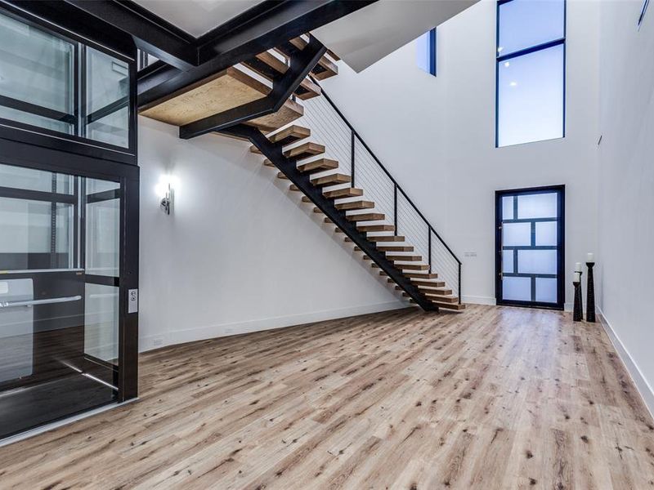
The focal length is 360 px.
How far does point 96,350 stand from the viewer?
2.91 meters

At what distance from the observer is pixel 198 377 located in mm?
3299

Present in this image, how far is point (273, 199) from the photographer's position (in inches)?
215

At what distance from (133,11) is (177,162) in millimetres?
2165

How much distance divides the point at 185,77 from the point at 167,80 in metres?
0.25

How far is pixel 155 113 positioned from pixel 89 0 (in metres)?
1.82

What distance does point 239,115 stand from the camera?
3849 millimetres

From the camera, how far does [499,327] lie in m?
5.58

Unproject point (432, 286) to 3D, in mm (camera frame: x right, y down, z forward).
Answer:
(1914, 746, 6567)

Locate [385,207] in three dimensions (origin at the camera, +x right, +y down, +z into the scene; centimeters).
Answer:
(118, -75, 733)

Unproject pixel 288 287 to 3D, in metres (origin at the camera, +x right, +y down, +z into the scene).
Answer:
(-0.59, 0.65, 5.66)

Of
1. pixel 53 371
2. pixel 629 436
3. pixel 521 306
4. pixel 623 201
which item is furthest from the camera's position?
pixel 521 306

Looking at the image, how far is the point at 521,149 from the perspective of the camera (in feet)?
25.1

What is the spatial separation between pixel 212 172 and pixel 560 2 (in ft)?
25.6

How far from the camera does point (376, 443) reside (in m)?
2.21

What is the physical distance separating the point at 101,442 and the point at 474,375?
3037 mm

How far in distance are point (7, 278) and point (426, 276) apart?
5466 millimetres

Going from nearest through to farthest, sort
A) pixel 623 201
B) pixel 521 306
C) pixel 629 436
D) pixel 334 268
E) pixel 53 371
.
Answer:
pixel 629 436 < pixel 53 371 < pixel 623 201 < pixel 334 268 < pixel 521 306

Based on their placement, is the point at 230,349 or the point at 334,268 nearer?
the point at 230,349

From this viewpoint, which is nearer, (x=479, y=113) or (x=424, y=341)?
(x=424, y=341)

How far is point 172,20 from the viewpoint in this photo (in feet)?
8.28

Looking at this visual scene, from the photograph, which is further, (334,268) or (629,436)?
(334,268)

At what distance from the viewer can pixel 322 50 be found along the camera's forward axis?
9.84ft
